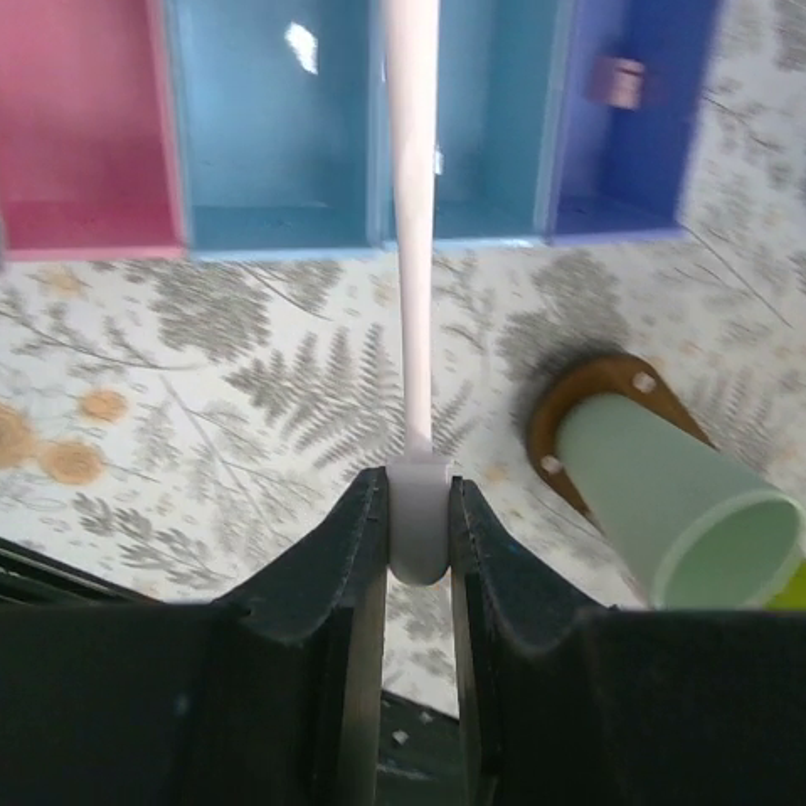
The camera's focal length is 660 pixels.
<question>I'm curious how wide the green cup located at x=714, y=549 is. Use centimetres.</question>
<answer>7.6 cm.</answer>
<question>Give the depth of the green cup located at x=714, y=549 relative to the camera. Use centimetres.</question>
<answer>36.5 cm.</answer>
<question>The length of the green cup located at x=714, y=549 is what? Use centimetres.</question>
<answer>14.1 cm.</answer>
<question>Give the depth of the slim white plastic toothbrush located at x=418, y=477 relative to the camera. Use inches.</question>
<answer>5.4 in.</answer>
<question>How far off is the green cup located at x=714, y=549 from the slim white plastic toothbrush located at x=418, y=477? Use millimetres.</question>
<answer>287 mm.</answer>
